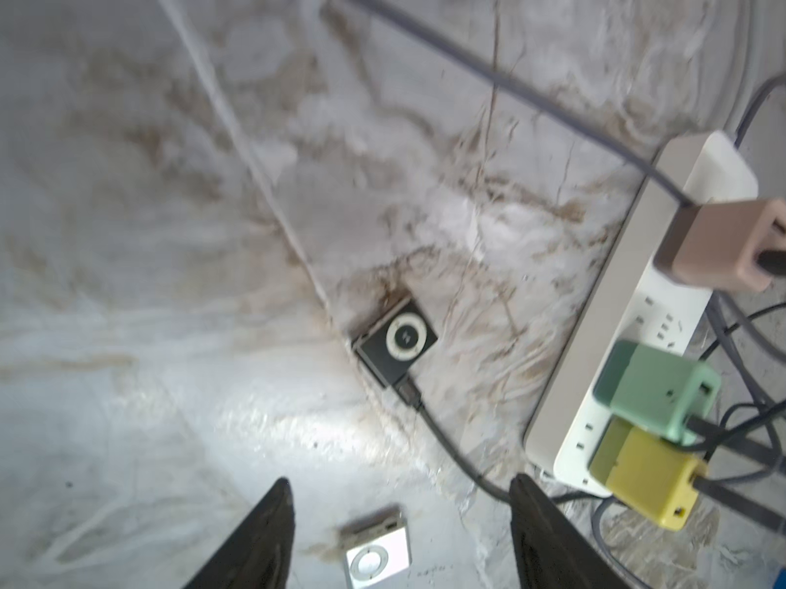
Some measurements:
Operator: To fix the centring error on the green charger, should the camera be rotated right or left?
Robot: right
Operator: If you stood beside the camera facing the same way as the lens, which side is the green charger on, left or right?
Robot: right
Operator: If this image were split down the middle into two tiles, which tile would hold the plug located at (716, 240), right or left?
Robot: right
